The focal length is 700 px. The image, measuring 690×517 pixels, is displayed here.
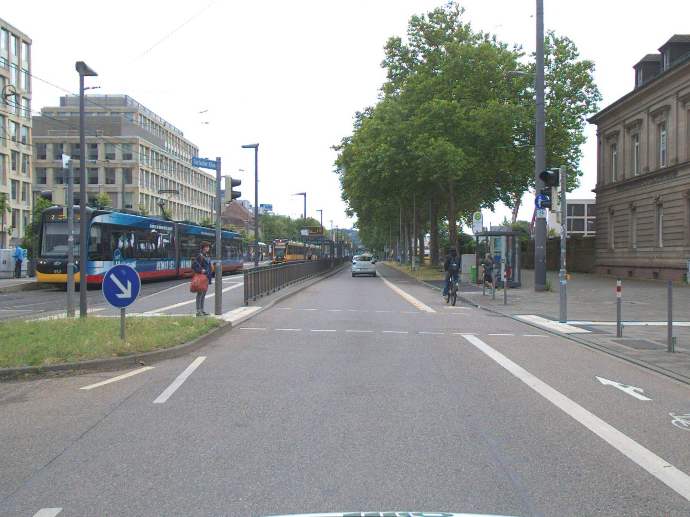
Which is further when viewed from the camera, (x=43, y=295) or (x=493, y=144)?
(x=493, y=144)

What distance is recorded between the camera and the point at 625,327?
48.5 ft

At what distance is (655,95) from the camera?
117 feet

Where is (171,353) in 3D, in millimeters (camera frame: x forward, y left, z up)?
(9779, 2417, -1271)

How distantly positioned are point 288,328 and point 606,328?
259 inches

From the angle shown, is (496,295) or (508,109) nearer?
(496,295)

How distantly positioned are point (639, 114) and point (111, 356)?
117 ft

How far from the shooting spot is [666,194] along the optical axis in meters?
34.2

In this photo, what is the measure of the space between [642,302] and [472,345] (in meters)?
13.0

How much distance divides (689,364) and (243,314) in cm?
986

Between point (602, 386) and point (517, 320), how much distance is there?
8.75m

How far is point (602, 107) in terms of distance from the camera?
43.2 metres

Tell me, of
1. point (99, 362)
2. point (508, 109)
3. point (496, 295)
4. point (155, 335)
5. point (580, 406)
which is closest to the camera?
point (580, 406)

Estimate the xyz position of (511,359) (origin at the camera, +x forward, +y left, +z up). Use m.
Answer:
(10.17, -2.45, -1.41)

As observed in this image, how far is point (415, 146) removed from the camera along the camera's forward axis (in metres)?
42.9

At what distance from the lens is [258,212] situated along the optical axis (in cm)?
2215

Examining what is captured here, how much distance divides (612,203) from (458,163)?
9.60m

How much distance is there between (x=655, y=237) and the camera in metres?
35.6

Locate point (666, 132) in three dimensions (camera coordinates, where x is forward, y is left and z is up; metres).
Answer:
(34.31, -16.05, 6.01)

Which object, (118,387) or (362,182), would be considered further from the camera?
(362,182)

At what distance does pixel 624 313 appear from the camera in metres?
18.6

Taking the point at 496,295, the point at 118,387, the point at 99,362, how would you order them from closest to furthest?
the point at 118,387
the point at 99,362
the point at 496,295

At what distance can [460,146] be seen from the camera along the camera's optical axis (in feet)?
148
